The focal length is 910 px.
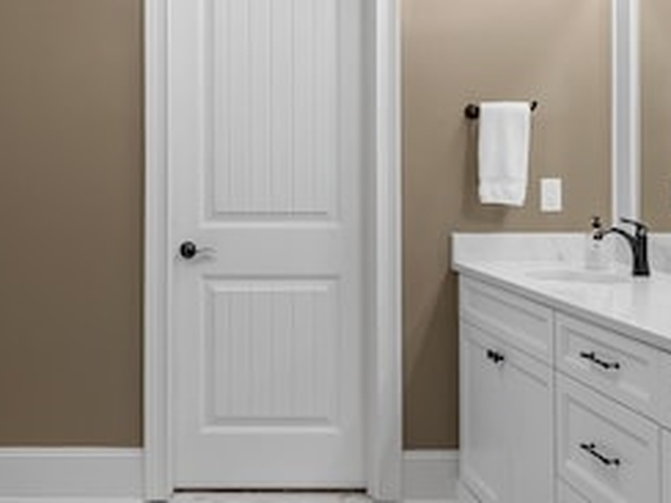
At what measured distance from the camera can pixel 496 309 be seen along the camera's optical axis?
303cm

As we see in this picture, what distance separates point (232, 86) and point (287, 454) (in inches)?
52.5

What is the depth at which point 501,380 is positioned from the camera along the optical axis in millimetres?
2991

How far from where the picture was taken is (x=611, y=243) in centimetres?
343

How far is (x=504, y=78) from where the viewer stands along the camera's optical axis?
132 inches

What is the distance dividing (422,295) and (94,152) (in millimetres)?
1260

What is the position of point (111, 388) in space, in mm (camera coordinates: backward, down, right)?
(-3192, 489, -798)

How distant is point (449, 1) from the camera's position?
3.29m

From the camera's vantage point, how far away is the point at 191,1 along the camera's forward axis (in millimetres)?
3134

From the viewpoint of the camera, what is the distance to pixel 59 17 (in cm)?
302

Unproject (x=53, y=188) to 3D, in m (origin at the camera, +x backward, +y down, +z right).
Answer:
(-3.08, -0.22, -0.99)

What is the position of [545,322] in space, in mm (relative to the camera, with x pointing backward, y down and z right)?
(-2671, 185, 547)

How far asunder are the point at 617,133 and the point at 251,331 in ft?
4.77

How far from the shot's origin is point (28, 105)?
3029 millimetres

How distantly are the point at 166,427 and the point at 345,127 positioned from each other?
4.06 feet

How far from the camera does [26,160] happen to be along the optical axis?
3.05 meters

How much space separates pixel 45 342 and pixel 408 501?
139 centimetres

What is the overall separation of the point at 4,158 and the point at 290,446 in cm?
145
